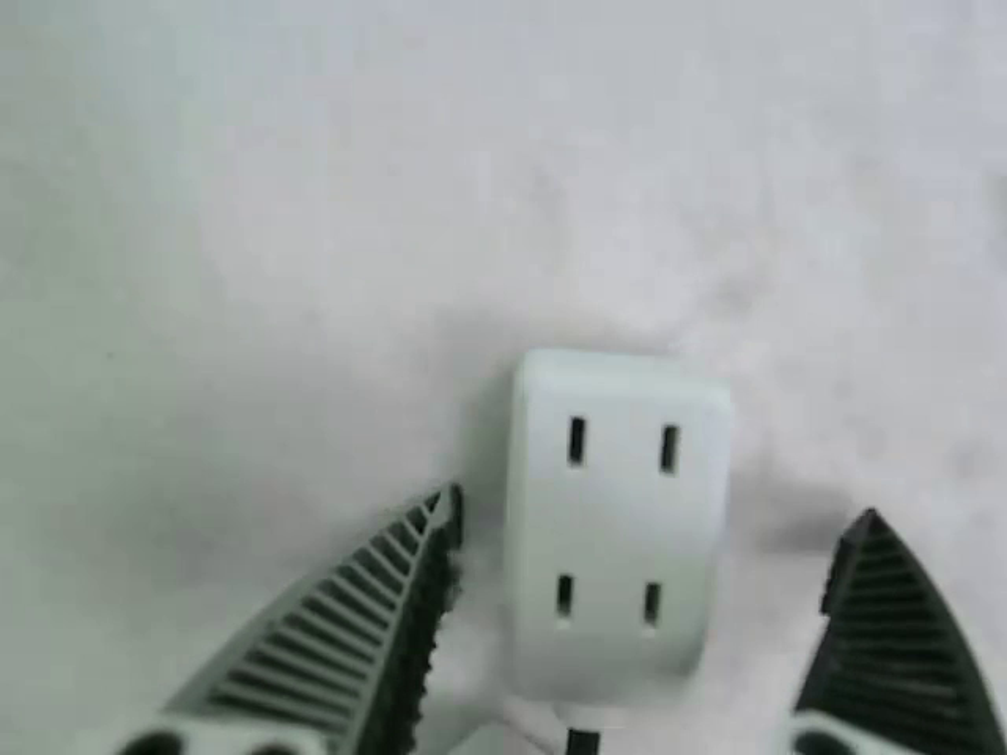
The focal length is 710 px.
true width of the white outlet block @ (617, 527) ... 3 cm
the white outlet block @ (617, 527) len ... 6 cm
